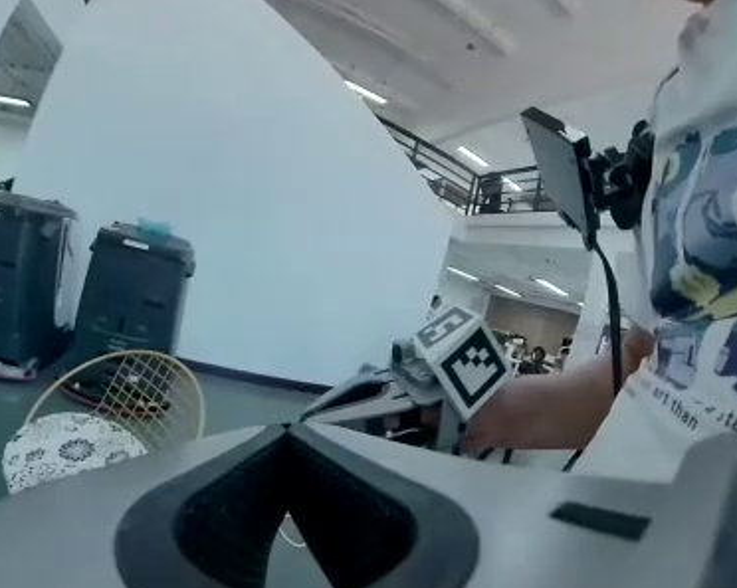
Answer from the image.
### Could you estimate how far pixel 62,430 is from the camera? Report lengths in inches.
21.0 in.

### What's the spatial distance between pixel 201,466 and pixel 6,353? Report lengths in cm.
236.4 cm.

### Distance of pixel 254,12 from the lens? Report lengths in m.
1.811 m.

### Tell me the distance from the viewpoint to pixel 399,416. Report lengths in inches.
10.8 in.

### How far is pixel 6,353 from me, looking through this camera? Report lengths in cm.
98.2 cm.

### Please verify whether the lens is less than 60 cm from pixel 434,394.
Yes.

